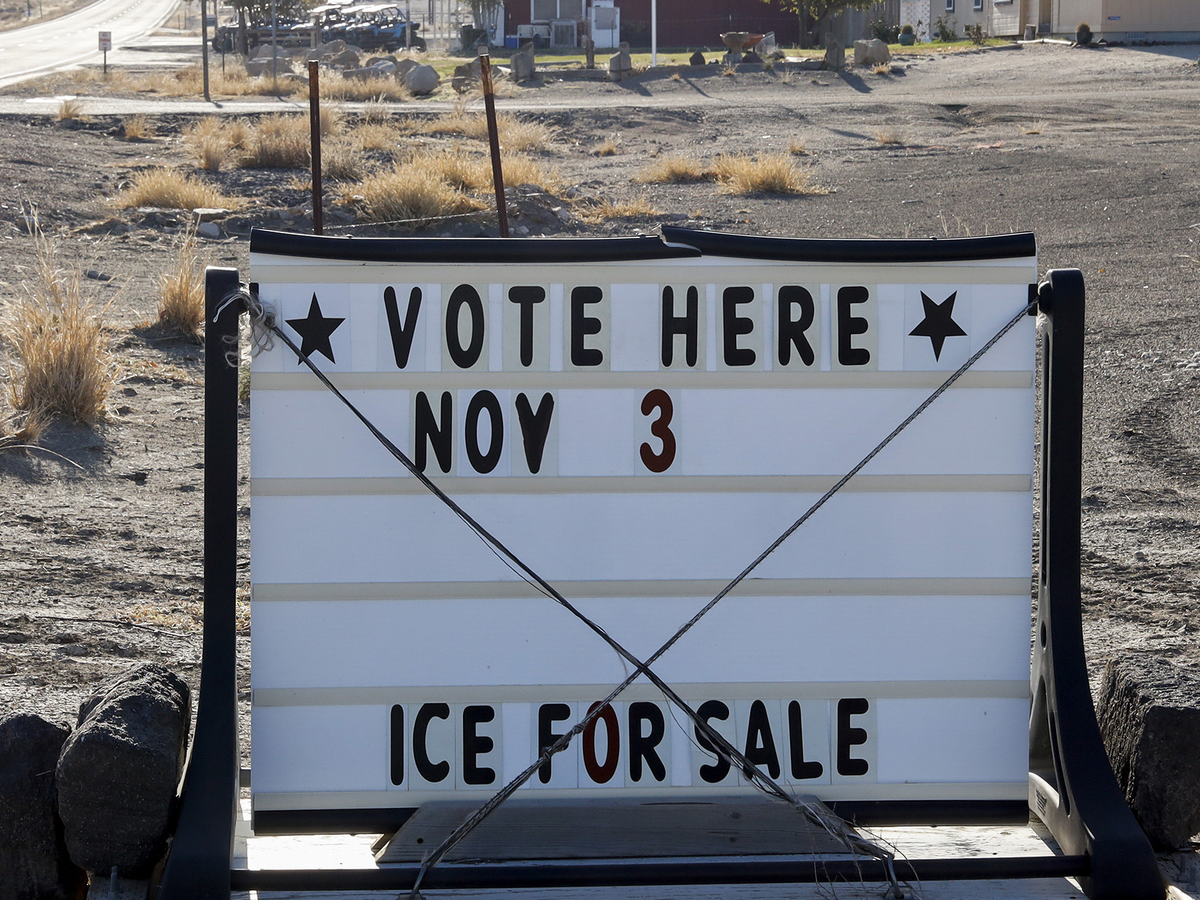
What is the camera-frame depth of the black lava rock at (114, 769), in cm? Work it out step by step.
Edges: (146, 662), (97, 874)
True span parallel to the image plane ≈ 40.3 cm
Apparent span = sqrt((146 - 97)^2 + (874 - 662)^2) = 218 px
Focal length ≈ 1820 px
Distance from the camera = focal length * true span / apparent span = 1820 * 40.3 / 218 = 336.4 cm
